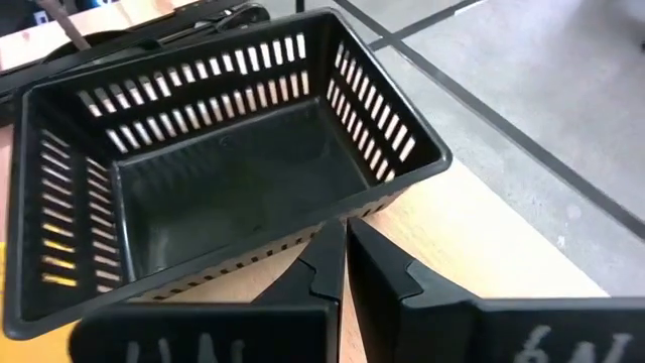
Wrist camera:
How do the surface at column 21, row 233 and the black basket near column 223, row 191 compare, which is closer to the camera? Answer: I'd say the surface at column 21, row 233.
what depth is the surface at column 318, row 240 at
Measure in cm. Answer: Depth: 8.7 cm.
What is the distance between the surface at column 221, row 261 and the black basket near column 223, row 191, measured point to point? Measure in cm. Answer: Looks like 14.9 cm.
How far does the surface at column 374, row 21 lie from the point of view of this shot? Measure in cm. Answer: Looks like 187.0 cm.
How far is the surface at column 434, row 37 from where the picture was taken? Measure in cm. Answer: 179.9 cm.
